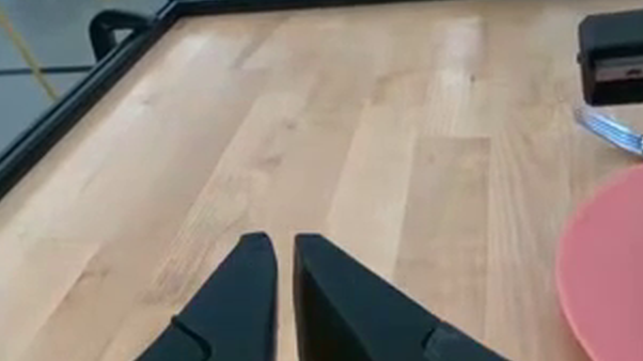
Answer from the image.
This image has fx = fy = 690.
> How far off is the spot at pixel (189, 35) from whoever took this picture?
Approx. 76.3 centimetres.
> What's the camera's distance to the spot at pixel (415, 169)?
Approx. 47.9 centimetres.
> Estimate the distance from the camera to the spot at pixel (639, 3).
Approx. 67.0 centimetres.
> Estimate the true distance between the spot at pixel (415, 169) and the spot at pixel (639, 319).
Approx. 17.9 centimetres.
> From the camera's point of view, how much farther is the spot at pixel (421, 71) than the spot at pixel (535, 189)?
Approx. 15.9 centimetres.
> How far would I have to move to get from the spot at pixel (639, 3) to the spot at pixel (490, 28) in a straight line?
Approx. 13.6 centimetres.
